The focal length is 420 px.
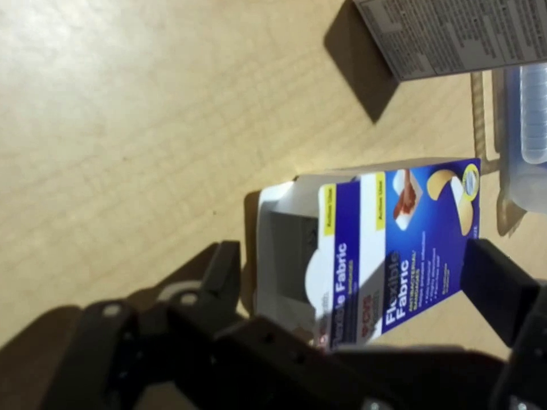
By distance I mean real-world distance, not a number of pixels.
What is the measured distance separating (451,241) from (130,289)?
0.490 ft

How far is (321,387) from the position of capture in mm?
74

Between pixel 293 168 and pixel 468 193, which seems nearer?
pixel 293 168

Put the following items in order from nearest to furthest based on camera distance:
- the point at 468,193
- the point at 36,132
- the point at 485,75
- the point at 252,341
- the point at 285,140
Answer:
the point at 252,341
the point at 36,132
the point at 285,140
the point at 468,193
the point at 485,75

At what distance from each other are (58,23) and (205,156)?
2.29 inches

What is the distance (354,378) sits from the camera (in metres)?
0.076

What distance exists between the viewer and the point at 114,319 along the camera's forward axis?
102mm

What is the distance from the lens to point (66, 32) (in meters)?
0.114

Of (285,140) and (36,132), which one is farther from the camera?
(285,140)

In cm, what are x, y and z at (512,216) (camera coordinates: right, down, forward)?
(20.0, 0.9, 35.1)

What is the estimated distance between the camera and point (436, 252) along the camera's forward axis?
0.194 m

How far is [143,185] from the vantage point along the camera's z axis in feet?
0.436

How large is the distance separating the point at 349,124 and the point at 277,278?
0.083m

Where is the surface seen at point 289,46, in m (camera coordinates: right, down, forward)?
(0.006, -0.063, 0.167)

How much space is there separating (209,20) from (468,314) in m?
0.279

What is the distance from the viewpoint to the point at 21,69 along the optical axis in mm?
108

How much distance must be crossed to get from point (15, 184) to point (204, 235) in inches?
2.41

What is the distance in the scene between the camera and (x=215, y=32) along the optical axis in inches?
5.69

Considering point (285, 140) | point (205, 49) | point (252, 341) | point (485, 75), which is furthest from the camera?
point (485, 75)

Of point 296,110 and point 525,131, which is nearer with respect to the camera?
point 296,110

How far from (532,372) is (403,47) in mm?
153

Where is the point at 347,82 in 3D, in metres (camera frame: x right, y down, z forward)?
(0.034, -0.056, 0.193)

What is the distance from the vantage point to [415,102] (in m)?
0.233
